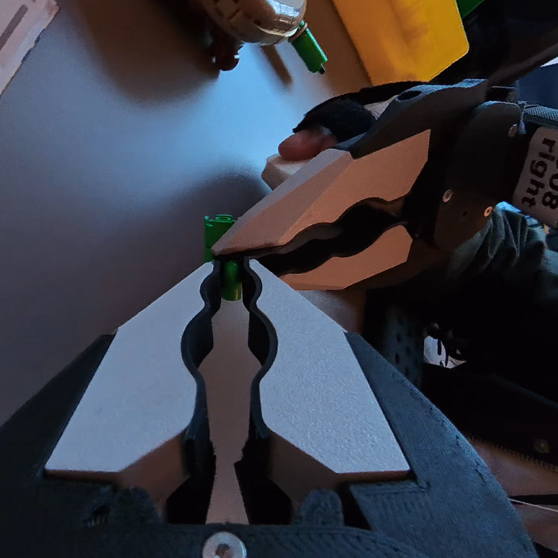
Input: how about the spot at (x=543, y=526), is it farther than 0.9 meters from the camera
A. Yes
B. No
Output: B
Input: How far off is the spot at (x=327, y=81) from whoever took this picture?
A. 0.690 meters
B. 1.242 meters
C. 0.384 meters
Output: C
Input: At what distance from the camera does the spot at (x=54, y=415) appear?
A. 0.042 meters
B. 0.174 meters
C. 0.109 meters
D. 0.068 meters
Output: D
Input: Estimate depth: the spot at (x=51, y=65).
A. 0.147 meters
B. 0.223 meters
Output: A
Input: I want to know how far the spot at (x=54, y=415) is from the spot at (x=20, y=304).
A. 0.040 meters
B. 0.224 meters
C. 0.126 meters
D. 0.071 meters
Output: D
